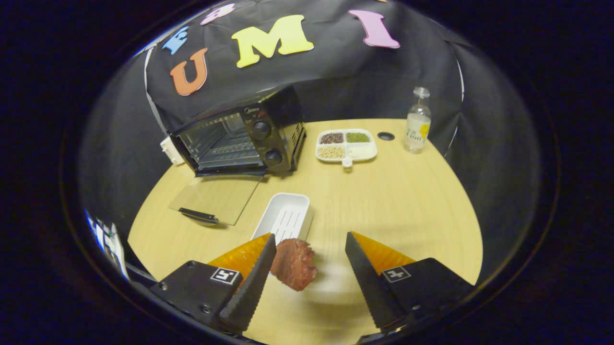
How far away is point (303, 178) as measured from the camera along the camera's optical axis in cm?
35.9

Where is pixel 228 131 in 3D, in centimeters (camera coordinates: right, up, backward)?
(-33.1, 20.1, -53.0)

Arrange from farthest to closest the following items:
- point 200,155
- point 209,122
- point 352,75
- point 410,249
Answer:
point 352,75, point 200,155, point 209,122, point 410,249

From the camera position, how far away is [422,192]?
26.5cm

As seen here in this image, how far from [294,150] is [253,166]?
111mm

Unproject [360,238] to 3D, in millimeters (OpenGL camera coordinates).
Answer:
(43, -65, -122)

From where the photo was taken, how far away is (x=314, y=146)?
17.92 inches

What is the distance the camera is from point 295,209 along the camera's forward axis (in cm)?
27.8

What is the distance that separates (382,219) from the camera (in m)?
0.239

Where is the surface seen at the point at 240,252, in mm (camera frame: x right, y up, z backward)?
(-56, -70, -97)

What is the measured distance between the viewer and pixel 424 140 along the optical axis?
0.319m

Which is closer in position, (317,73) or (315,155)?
(315,155)

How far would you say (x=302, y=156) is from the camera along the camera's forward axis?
42.6cm

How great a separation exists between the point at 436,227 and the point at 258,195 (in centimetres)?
38.2

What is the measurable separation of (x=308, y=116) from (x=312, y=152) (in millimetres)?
311

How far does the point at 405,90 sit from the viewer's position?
0.482 m

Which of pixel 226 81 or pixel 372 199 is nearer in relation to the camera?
pixel 372 199

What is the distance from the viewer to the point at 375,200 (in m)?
0.276

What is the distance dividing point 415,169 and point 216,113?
479mm

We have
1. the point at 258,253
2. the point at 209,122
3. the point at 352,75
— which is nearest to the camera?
the point at 258,253

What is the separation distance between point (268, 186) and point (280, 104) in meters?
0.220

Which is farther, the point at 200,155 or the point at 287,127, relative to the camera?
the point at 200,155

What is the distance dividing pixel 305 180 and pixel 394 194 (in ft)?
0.647
